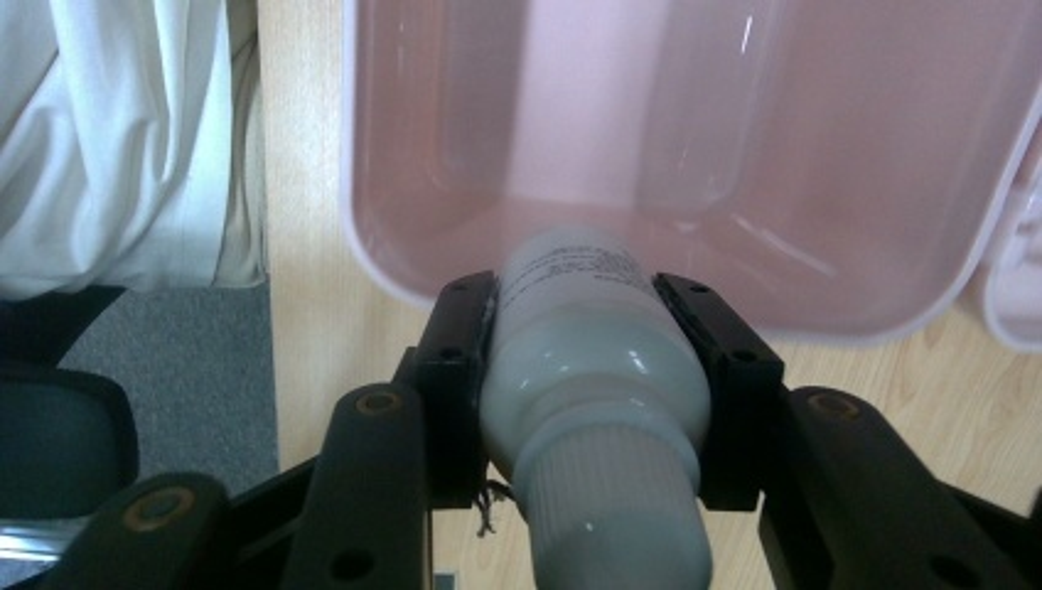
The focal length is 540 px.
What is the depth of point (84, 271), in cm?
27.7
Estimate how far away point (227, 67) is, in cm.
25.9
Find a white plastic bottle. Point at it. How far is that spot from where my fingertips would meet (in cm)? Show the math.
Where the fingertips would meet: pixel (562, 325), depth ≈ 11.2 cm
White plastic bottle: pixel (595, 392), depth ≈ 6.7 cm
Forward = object depth − fingertip depth = 6.7 − 11.2 = -4.5 cm
Right of the fingertips ≈ 0.1 cm
Down from the fingertips ≈ 0.6 cm
Straight-line distance = √(forward² + right² + down²) = √((-4.5)² + 0.1² + 0.6²) = 4.5 cm
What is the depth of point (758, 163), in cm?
24.3
